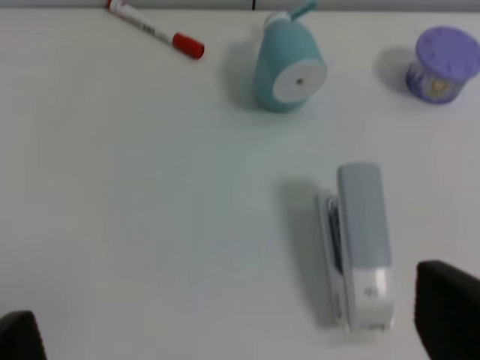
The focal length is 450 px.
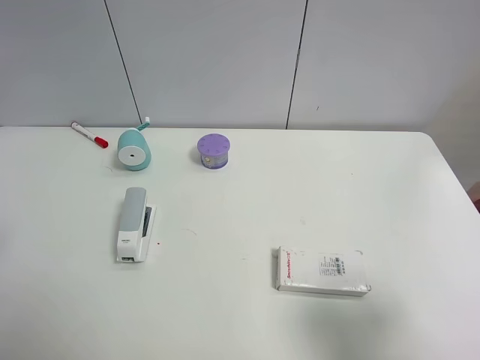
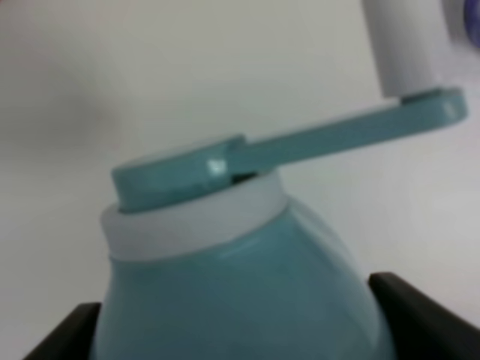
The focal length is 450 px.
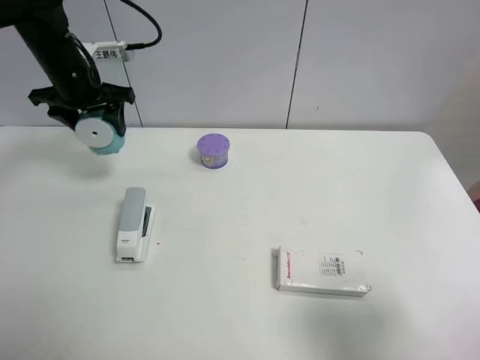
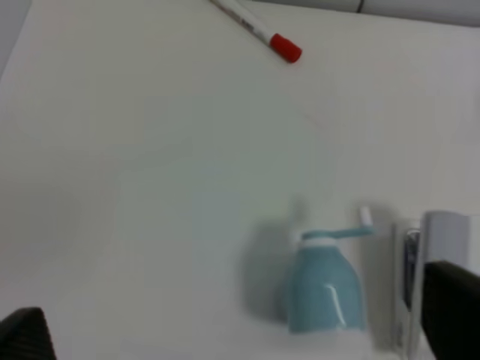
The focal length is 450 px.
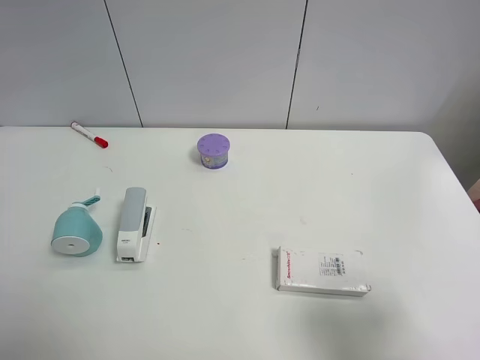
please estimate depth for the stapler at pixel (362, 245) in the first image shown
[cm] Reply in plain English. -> The stapler at pixel (362, 245) in the first image shown sits about 36.8 cm away.
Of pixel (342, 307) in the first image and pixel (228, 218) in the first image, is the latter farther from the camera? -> yes
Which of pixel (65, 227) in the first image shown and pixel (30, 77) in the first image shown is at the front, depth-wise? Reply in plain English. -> Pixel (65, 227) in the first image shown sits closer.
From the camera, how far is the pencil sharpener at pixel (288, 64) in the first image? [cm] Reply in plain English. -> I'd estimate 42.1 cm.
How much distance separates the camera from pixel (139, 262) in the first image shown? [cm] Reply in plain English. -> 41.7 cm, roughly.
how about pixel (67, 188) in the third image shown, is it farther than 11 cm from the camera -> yes
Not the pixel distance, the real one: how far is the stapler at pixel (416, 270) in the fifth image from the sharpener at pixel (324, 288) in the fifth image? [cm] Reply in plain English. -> About 9.4 cm apart.
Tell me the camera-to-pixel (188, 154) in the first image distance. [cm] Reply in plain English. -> I'd estimate 47.8 cm.
